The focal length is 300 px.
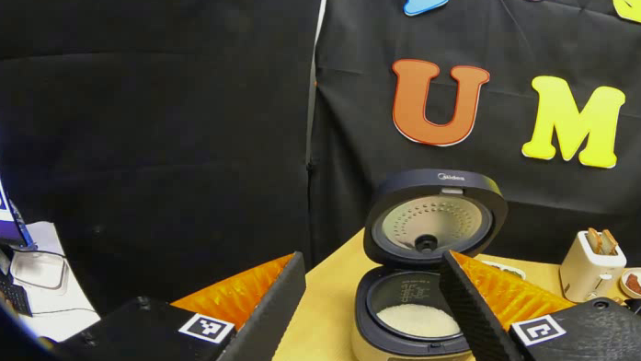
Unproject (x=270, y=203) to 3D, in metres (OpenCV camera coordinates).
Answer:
(-0.172, 0.091, 1.005)

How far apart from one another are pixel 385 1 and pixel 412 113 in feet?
1.508

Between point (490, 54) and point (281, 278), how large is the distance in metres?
0.924

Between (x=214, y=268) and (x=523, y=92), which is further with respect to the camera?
(x=214, y=268)

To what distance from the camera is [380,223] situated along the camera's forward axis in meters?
0.438

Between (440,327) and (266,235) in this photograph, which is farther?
(266,235)

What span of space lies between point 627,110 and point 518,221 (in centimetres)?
54.6

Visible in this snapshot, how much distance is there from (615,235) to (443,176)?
861mm

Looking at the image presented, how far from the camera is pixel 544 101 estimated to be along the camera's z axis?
64.7 cm

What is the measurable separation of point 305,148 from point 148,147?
1.815ft

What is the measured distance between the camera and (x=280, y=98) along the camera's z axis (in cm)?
90.1

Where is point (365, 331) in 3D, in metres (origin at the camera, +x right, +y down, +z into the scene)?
(0.050, 0.253, 0.373)

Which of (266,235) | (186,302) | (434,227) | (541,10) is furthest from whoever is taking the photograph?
(266,235)

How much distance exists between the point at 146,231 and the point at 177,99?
1.343ft

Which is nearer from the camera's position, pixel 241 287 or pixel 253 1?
pixel 241 287

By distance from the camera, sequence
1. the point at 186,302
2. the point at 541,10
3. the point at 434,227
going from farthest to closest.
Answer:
the point at 541,10, the point at 434,227, the point at 186,302

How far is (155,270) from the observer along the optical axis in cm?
75.0

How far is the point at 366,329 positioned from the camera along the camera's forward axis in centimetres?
37.9

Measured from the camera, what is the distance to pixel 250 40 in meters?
0.751

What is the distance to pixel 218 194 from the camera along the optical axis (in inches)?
33.62

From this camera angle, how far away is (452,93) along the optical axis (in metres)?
0.804

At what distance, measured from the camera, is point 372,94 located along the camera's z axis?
3.001ft

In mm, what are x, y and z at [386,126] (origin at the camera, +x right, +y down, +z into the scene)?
(214, -198, 921)
